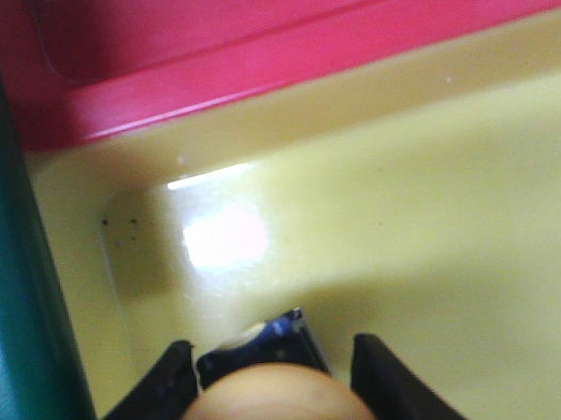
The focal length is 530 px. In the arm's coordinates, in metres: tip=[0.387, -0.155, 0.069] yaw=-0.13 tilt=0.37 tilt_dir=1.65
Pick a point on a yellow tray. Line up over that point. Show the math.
Yellow tray: pixel (419, 197)
Spot straight below the gripper: (282, 380)
Error right in the picture ≈ 0.041 m
Error up in the picture ≈ 0.043 m
Picture right, in the arm's axes = (cos(yaw), sin(yaw)) = (cos(-0.13), sin(-0.13)) = (0.992, -0.130)
Picture up, in the arm's axes = (-sin(yaw), cos(yaw)) = (0.130, 0.992)
Move = error right · picture right + error up · picture up = 0.041 · (0.992, -0.130) + 0.043 · (0.130, 0.992) = (0.046, 0.037) m
Target = tip + move = (0.387, -0.155) + (0.046, 0.037) = (0.433, -0.118) m
Distance to move = √(0.046² + 0.037²) = 0.059 m
Already lined up (within 0.02 m)? 0.059 ≥ 0.02, so no
